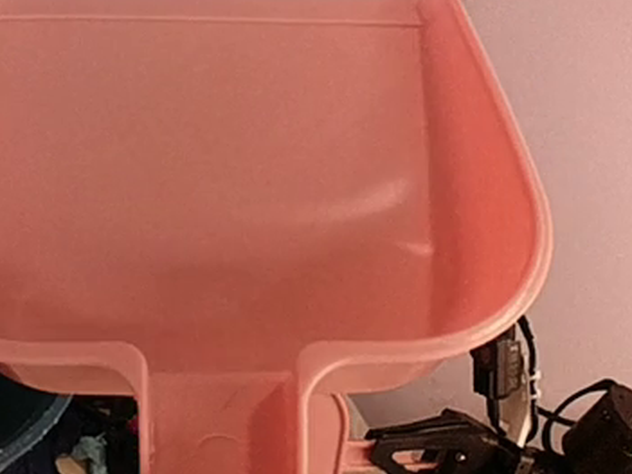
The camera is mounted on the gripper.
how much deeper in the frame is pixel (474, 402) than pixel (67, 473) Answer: 439 millimetres
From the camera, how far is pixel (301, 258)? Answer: 149 millimetres
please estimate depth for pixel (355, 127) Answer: 164 millimetres
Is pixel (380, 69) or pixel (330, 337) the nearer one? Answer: Pixel (330, 337)
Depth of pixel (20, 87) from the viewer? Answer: 152 millimetres
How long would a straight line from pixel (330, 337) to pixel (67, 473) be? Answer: 472 millimetres
